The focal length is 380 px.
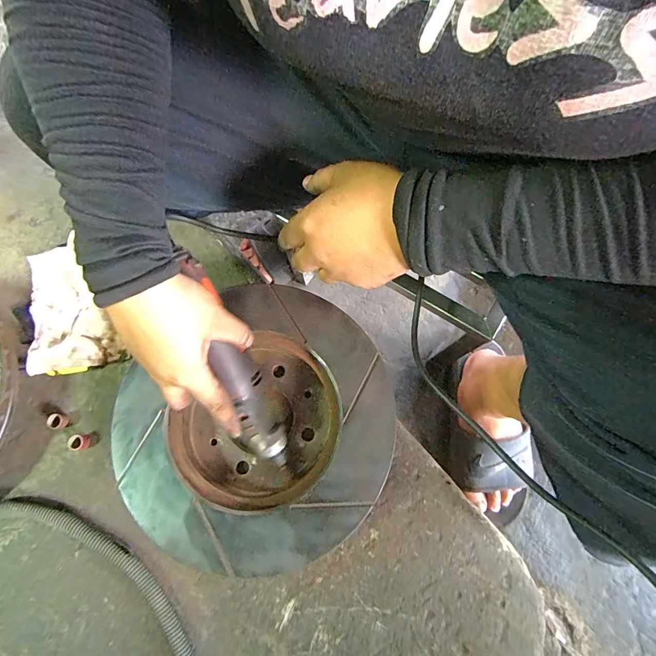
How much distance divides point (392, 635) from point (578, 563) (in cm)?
36.7

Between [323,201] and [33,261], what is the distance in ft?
1.201

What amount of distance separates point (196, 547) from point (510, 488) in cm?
42.7

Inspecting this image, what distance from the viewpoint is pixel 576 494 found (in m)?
0.313

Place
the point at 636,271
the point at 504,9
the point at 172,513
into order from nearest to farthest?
the point at 504,9
the point at 636,271
the point at 172,513

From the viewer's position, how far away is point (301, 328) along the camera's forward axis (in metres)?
0.366

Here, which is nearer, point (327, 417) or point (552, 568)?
point (327, 417)

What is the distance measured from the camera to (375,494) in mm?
323

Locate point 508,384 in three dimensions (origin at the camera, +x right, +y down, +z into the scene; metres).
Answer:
(0.211, 0.066, 0.438)

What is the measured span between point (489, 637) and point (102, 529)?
370mm

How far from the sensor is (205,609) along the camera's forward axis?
0.341 m

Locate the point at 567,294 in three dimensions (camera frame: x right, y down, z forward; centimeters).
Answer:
(16.7, -2.3, 26.1)

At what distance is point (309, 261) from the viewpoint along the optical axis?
0.291 meters

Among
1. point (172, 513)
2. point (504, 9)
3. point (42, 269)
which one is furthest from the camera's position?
point (42, 269)

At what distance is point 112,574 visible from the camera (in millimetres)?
350

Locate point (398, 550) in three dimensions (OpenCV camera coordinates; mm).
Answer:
(65, 206, 348)

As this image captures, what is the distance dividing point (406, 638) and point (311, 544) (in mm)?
125

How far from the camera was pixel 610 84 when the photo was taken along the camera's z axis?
132mm

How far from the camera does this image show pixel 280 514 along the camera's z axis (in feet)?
1.047

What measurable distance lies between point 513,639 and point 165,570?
0.316 meters

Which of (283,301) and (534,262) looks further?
(283,301)

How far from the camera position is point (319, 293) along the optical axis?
66.3 cm

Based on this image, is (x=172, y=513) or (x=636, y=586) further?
(x=636, y=586)
